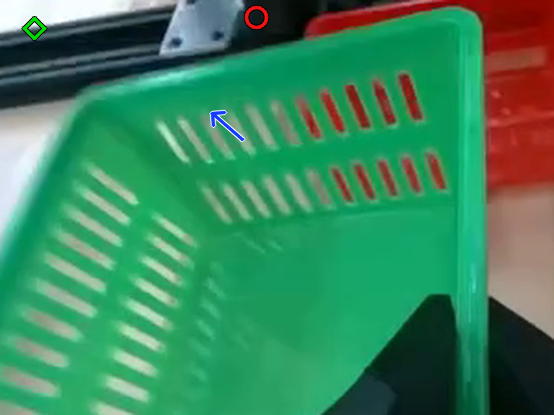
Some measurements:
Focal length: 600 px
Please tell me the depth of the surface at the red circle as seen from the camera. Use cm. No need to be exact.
around 41 cm
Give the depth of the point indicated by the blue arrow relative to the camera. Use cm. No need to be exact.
around 18 cm
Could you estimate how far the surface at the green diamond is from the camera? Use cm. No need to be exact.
around 51 cm
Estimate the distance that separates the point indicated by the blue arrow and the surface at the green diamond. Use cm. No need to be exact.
around 38 cm
